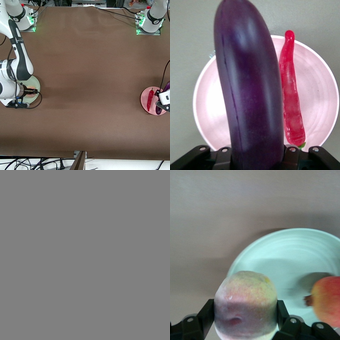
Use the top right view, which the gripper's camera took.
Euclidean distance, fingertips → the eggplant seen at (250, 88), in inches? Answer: The distance from the fingertips to the eggplant seen at (250, 88) is 4.3 in.
